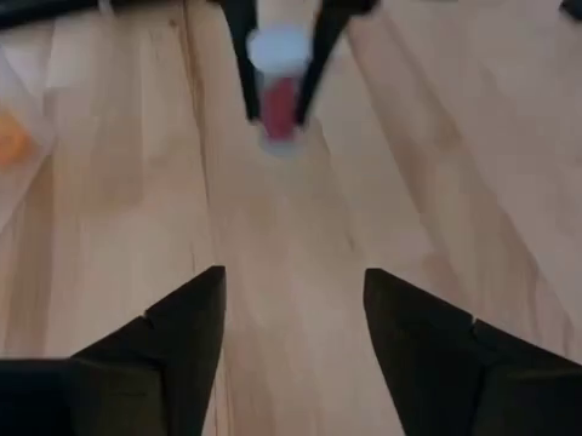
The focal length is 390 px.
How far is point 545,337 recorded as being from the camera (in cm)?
21.0

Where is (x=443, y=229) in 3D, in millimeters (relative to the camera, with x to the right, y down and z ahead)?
(92, 7, 245)

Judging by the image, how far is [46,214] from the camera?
0.894 feet

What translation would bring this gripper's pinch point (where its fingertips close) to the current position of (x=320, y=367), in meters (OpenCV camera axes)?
(0.012, 0.060, 0.099)

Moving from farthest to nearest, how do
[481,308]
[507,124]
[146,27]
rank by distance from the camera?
[146,27] → [507,124] → [481,308]

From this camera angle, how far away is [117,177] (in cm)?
28.5

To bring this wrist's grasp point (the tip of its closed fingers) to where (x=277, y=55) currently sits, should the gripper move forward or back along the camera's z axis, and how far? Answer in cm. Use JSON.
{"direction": "forward", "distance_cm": 5.3}

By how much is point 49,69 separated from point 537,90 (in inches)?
16.42

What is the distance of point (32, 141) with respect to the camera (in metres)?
0.302

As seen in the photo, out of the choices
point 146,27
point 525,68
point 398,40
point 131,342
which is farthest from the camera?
point 146,27

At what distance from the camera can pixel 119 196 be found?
276 mm

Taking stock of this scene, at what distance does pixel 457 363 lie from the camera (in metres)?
0.066

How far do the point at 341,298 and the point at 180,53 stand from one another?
0.874 feet

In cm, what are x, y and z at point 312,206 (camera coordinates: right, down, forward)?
(1.3, -0.7, 26.0)

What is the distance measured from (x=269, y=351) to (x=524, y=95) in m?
0.256

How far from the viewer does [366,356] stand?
21.0 cm

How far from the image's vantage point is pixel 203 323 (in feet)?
0.258

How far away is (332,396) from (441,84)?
23.9 cm

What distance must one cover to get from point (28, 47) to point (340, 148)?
1.111ft

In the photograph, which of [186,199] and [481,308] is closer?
[481,308]

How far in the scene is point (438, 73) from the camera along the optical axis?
0.311m

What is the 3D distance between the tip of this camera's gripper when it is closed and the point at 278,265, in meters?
0.131

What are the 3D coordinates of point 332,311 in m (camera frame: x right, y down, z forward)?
(0.023, 0.053, 0.224)

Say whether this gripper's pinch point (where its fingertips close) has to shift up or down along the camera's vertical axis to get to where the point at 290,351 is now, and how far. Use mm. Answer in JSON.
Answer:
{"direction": "down", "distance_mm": 53}

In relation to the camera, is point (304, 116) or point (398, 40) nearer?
point (304, 116)

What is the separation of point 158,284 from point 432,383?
19.8 centimetres

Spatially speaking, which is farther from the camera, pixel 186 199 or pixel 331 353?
pixel 186 199
